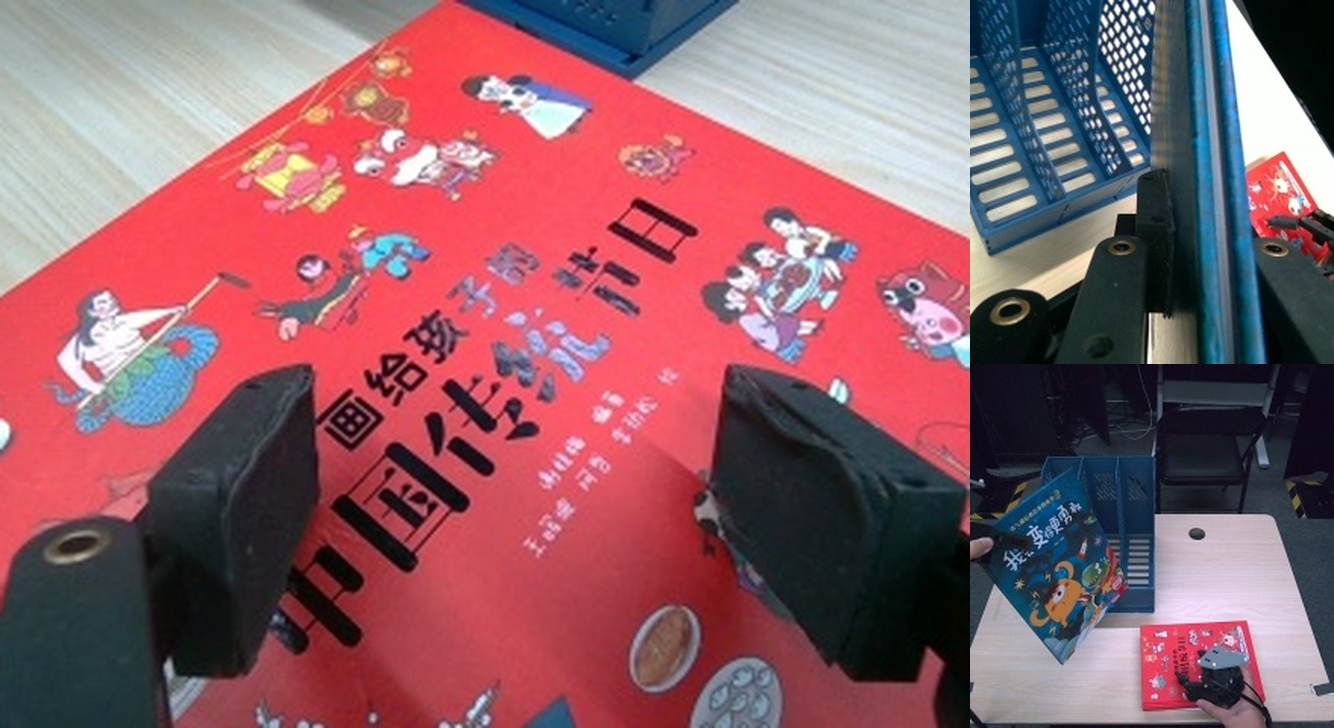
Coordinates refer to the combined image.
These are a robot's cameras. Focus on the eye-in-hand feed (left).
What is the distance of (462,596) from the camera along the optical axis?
97 mm

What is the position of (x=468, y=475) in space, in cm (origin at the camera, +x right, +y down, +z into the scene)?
(-0.3, 1.8, 10.7)

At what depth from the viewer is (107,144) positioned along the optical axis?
0.644 feet

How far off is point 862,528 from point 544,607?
47 mm

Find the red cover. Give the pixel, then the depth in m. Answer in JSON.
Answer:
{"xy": [452, 259], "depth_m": 0.131}

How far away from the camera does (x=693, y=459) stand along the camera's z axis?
0.359 feet

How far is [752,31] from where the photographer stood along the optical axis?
0.810 ft

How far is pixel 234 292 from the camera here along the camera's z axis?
0.126m

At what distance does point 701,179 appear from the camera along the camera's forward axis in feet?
0.472

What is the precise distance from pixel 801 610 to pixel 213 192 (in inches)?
5.18

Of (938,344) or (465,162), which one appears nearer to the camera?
(938,344)

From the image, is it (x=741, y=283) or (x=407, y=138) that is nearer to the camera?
(x=741, y=283)

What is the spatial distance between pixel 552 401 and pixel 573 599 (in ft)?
0.108

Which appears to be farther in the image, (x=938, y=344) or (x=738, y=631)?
(x=938, y=344)

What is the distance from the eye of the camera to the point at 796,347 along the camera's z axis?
0.399ft

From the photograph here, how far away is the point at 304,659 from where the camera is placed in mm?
92

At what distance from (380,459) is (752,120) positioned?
0.178 metres

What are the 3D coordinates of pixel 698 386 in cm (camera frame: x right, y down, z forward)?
(3.7, 0.4, 11.7)
